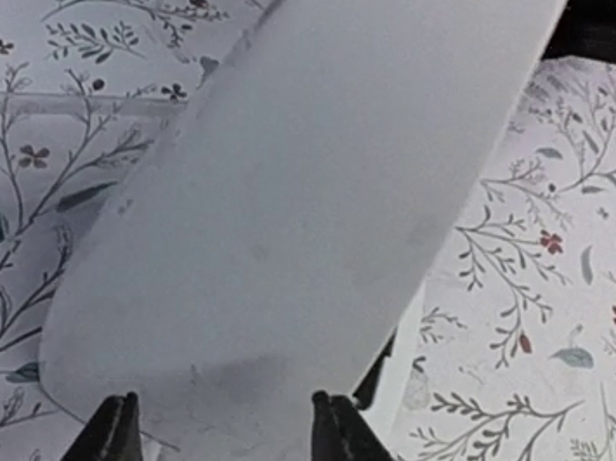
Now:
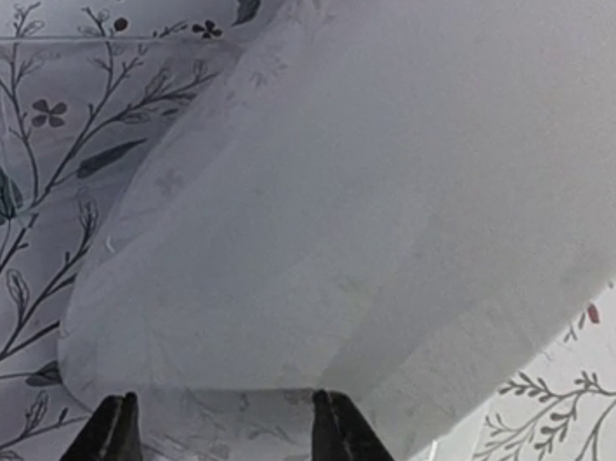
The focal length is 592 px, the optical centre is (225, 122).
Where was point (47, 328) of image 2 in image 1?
[27, 334]
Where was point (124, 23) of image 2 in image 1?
[101, 83]
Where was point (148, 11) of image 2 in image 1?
[123, 74]
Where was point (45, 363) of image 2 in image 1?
[24, 363]
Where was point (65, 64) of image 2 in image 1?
[49, 116]
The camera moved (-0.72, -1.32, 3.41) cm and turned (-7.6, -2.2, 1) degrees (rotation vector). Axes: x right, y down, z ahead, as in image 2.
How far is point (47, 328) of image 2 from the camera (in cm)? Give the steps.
Match in image 1: (27, 334)
Lens distortion: too large to triangulate
Estimated depth ≈ 16.8 cm
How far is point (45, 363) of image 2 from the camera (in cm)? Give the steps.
Match in image 1: (24, 363)
Lens distortion: too large to triangulate
Estimated depth ≈ 16.2 cm
